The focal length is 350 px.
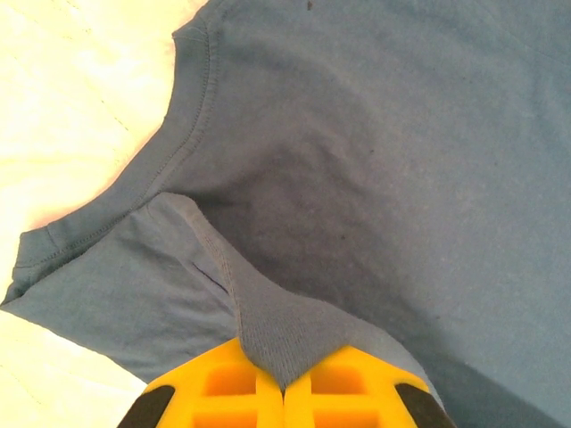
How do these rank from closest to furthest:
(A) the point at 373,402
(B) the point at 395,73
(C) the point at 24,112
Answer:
1. (A) the point at 373,402
2. (C) the point at 24,112
3. (B) the point at 395,73

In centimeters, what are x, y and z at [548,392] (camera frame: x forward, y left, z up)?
(26.4, -20.4, -13.5)

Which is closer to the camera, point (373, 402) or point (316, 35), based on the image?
point (373, 402)

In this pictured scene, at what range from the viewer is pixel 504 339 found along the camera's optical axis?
0.839ft

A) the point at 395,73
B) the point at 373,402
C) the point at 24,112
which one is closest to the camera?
the point at 373,402

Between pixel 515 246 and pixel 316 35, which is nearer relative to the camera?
pixel 316 35

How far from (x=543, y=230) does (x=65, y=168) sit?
0.325 metres

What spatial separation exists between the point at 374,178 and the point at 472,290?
4.32 inches

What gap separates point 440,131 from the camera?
0.771 feet

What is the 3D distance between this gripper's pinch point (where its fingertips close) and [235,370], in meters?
0.025

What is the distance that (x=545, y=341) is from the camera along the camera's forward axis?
26.0cm

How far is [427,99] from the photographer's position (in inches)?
9.12

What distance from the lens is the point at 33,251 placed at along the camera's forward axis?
205 mm

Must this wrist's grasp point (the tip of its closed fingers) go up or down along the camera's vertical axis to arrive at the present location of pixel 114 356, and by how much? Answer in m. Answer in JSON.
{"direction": "down", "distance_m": 0.054}

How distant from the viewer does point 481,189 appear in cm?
24.3

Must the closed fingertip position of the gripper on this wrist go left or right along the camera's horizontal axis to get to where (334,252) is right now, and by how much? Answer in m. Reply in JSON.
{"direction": "right", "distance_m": 0.035}

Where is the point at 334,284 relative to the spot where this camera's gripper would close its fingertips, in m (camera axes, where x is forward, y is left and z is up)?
(0.142, -0.035, -0.011)

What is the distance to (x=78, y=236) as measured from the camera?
20.9 centimetres

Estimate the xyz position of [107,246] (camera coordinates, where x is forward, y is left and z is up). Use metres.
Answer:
(0.211, 0.105, -0.019)

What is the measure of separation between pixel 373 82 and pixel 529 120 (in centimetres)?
11.7

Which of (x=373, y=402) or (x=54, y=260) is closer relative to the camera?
(x=373, y=402)

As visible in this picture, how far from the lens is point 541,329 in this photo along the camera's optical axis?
25.9 cm

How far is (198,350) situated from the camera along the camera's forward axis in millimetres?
224

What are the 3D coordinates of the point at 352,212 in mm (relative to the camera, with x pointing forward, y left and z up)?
(232, -48, 2)

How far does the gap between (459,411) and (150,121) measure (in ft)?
0.964

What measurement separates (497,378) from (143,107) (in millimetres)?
311

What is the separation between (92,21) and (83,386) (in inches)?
8.73
